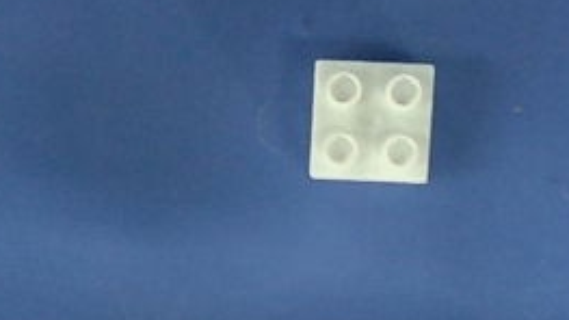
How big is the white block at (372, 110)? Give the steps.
Real size ≈ 3.2 cm
Edges: (368, 181), (375, 62)
Size in pixels = √((375 − 368)² + (181 − 62)²) = 119 px
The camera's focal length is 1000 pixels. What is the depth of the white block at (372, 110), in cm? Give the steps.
Distance = focal length × real size ÷ size in pixels = 1000 × 3.2 ÷ 119 = 26.9 cm
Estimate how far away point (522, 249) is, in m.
0.295
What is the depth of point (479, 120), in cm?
29.1
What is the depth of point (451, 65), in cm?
28.9
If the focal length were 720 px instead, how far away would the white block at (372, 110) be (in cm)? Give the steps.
Distance = focal length × real size ÷ size in pixels = 720 × 3.2 ÷ 119 = 19.4 cm
